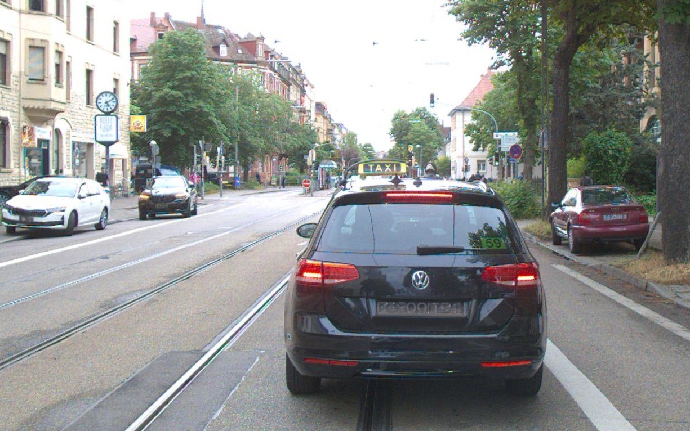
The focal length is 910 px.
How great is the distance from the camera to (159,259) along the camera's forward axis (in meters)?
17.4

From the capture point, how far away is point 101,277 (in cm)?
1424

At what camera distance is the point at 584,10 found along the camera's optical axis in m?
25.3

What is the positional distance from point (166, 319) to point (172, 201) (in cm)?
2701

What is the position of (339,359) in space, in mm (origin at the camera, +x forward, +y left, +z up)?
(5536, 27, -825)

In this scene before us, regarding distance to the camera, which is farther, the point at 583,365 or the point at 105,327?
the point at 105,327

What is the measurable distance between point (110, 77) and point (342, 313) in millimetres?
53896

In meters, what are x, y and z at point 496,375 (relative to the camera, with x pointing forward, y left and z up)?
(5.41, -0.90, -0.91)

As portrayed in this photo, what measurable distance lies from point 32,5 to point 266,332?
136 ft

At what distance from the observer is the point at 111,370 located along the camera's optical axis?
7.39 meters

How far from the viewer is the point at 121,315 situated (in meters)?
10.3

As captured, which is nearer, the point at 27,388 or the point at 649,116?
the point at 27,388

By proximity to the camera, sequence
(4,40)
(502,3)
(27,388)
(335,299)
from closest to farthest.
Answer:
1. (335,299)
2. (27,388)
3. (502,3)
4. (4,40)

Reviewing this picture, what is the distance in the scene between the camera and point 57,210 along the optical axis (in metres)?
25.1

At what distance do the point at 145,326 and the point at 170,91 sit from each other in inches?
2669

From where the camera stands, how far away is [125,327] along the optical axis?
9492mm

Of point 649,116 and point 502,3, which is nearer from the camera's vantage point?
point 502,3

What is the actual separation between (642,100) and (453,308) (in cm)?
4006

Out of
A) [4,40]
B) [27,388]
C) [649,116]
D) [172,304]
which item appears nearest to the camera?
[27,388]

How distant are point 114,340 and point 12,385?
1851mm

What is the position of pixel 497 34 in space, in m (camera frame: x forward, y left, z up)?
(34.20, -5.80, 6.62)

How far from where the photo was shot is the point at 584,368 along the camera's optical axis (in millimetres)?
7399

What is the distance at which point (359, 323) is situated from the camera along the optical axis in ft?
18.3
